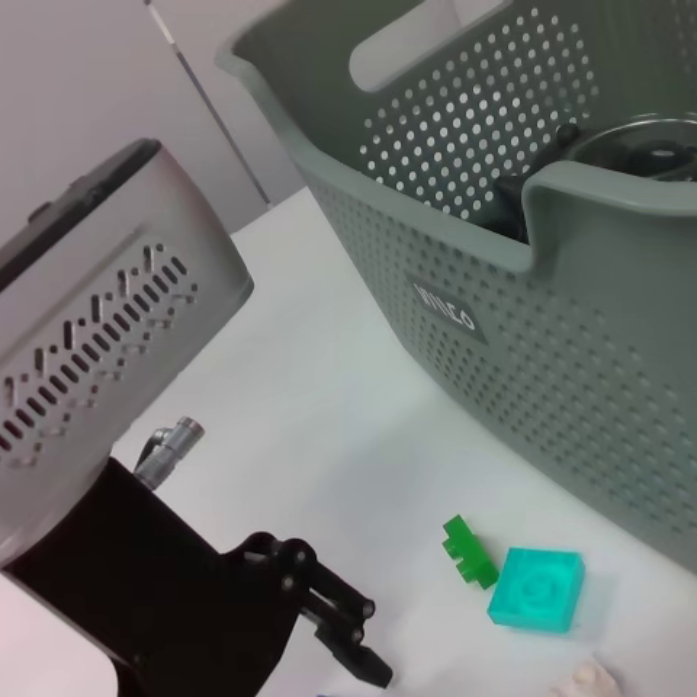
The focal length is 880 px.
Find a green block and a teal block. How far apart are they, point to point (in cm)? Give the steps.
Green block: pixel (463, 548), depth ≈ 37.9 cm
Teal block: pixel (537, 588), depth ≈ 35.5 cm
Offset across the image ≈ 3.2 cm
Depth offset = 37.9 − 35.5 = 2.4 cm
Straight-line distance = √(offset across the image² + depth offset²) = √(3.2² + 2.4²) = 4.0 cm
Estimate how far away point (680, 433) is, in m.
0.261
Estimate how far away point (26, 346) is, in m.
0.214
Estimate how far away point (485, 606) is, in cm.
37.0
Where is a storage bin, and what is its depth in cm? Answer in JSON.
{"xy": [696, 352], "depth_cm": 22.5}
